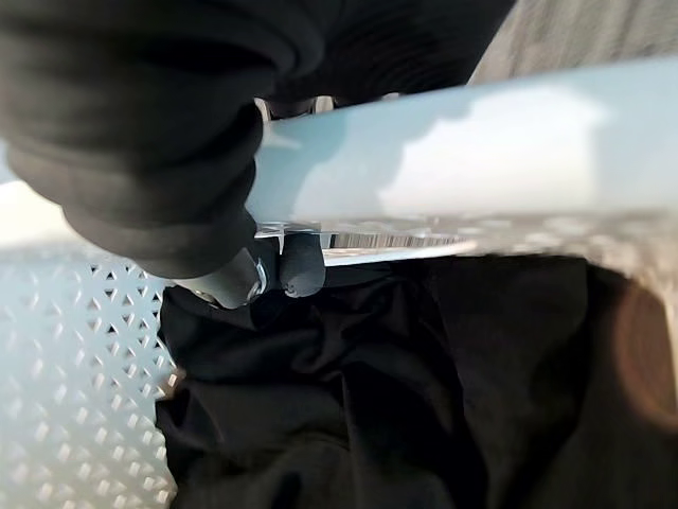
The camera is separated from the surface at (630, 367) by 14.1 cm.
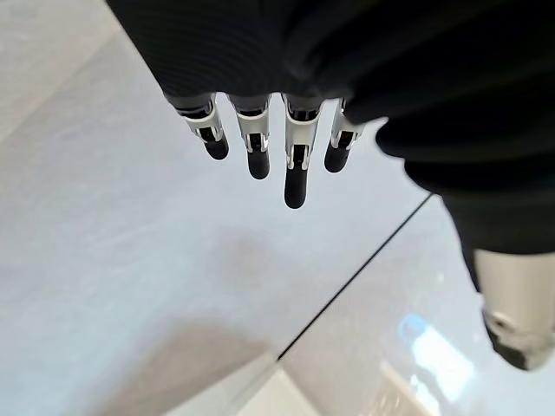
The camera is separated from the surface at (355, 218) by 58.0 cm.
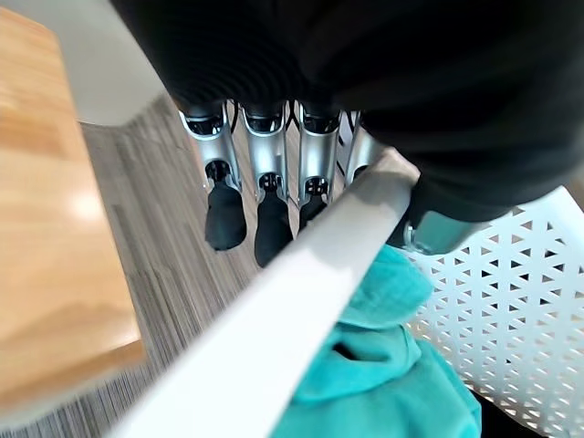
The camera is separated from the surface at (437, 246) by 9.5 cm.
